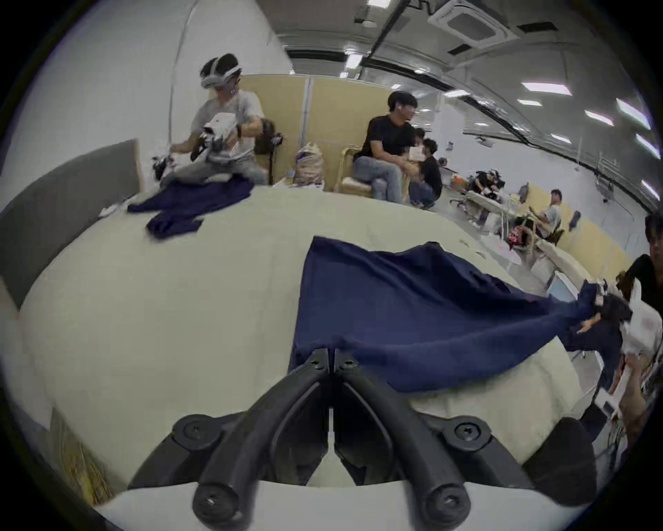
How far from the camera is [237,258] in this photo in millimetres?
421

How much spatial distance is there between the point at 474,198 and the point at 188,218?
14.924ft

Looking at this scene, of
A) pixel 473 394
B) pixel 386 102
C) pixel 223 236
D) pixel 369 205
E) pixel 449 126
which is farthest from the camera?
pixel 449 126

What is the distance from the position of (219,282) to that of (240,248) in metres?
0.134

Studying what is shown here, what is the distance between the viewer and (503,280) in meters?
0.541

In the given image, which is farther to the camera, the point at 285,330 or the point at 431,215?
the point at 431,215

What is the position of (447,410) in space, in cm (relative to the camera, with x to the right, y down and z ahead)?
(16.9, 21.1, 20.3)

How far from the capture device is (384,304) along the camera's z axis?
1.077ft

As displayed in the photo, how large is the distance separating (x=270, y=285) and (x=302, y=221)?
12.72 inches

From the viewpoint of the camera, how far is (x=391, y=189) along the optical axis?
1.248 meters

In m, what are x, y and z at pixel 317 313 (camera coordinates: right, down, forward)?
(-0.022, 0.072, 0.298)

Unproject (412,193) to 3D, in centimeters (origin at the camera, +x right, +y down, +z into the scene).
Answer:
(123.2, -109.9, 268.1)

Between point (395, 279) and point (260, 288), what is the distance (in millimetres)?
271

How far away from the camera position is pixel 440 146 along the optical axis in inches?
232.80

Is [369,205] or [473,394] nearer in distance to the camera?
[473,394]

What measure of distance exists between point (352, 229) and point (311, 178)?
1257 mm

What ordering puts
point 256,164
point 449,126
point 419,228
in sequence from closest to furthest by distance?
point 419,228
point 256,164
point 449,126

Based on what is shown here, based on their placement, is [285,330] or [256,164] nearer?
[285,330]

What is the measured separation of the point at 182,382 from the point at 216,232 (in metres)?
0.431

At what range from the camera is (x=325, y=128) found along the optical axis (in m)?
1.602

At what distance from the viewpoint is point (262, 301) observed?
1.088 ft

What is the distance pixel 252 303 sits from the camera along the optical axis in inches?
12.76

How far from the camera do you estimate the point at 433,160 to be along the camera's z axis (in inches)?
92.63
